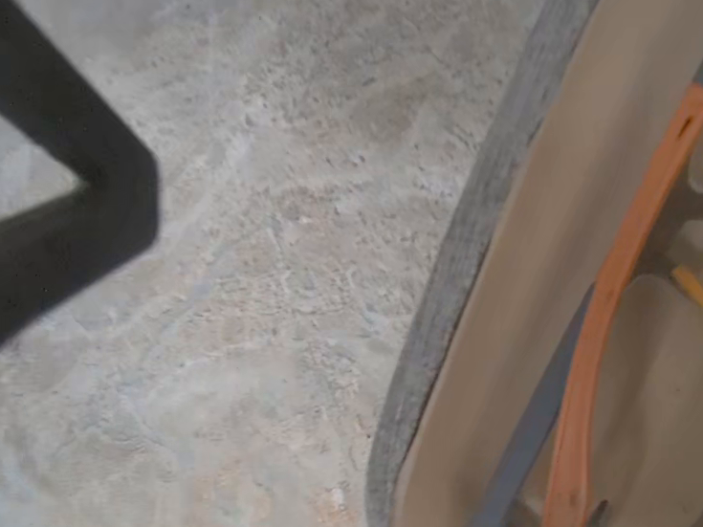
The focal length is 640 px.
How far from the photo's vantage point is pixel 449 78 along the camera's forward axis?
18.1cm

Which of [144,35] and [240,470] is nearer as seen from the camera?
[240,470]

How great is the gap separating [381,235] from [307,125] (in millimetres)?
39

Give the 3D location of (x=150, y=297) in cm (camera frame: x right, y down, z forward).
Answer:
(-6.0, 1.2, 21.7)

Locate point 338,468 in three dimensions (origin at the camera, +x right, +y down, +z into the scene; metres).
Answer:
(-0.004, 0.053, 0.175)

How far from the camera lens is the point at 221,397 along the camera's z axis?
19.8cm

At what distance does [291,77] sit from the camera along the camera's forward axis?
0.21 metres

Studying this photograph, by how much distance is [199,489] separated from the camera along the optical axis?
19.6 cm

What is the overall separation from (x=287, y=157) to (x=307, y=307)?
41 mm

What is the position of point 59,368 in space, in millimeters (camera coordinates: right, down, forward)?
(-93, 35, 230)

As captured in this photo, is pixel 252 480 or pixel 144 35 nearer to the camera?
pixel 252 480

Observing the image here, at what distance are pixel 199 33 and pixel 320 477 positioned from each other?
13.1 cm

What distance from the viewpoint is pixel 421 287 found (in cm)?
17.3

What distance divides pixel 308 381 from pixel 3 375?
118 millimetres

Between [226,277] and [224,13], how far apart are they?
74mm

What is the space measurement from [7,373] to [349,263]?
0.13 metres

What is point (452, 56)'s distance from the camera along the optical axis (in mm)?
182

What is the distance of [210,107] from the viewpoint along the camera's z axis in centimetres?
21.8

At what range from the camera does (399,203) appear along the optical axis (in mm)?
181

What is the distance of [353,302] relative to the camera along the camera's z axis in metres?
0.18
